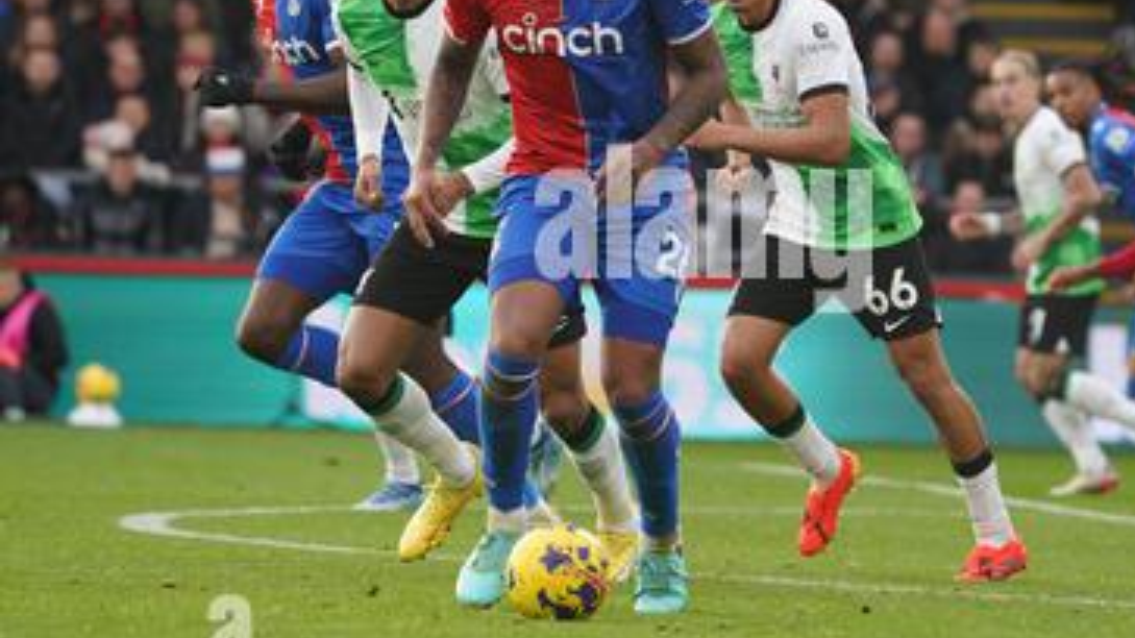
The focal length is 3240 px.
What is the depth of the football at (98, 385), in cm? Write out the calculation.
Opposite edges: (74, 382), (121, 382)
Real size ≈ 31.5 cm
Size in the image = 121 − 74 = 47 px
Distance from the camera = focal length × real size ÷ size in the image = 3240 × 31.5 ÷ 47 = 2171.5 cm
